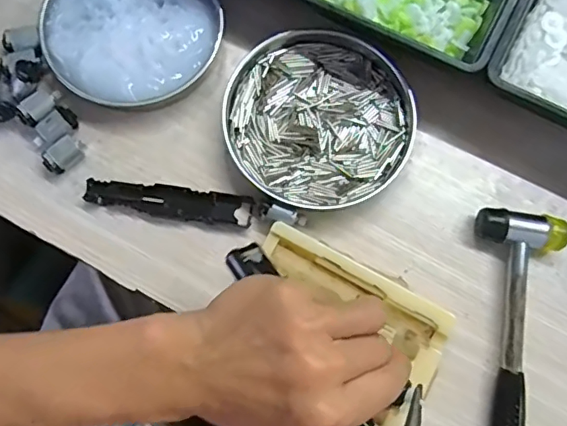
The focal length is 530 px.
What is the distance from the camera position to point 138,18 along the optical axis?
0.401 metres

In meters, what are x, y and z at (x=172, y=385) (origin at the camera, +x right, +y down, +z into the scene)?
(-0.057, 0.088, 0.273)

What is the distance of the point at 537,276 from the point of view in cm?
38.1

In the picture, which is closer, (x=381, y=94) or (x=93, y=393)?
(x=93, y=393)

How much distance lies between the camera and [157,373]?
0.274 meters

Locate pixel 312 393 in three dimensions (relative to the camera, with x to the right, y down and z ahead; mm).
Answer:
(13, 83, 246)

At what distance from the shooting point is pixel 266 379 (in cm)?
25.5

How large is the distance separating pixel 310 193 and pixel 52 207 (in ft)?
0.610

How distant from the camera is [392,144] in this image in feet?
1.281

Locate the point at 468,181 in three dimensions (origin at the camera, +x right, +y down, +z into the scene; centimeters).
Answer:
(13.7, -2.3, 39.5)

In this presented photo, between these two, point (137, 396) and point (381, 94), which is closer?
point (137, 396)

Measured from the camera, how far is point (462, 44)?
0.383 m

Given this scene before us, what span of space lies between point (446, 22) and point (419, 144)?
89mm

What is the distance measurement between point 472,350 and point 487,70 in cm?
19.2

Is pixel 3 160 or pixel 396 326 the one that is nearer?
pixel 396 326

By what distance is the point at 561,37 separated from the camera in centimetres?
37.6

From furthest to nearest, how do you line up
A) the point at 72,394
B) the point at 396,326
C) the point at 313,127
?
the point at 313,127, the point at 396,326, the point at 72,394

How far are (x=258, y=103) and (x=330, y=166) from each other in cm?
7.1

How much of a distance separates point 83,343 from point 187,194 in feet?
0.468

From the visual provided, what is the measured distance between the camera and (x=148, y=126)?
0.404 meters

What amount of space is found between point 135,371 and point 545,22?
13.93 inches

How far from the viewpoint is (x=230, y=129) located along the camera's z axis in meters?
0.388

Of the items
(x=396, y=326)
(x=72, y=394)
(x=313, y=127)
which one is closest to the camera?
(x=72, y=394)
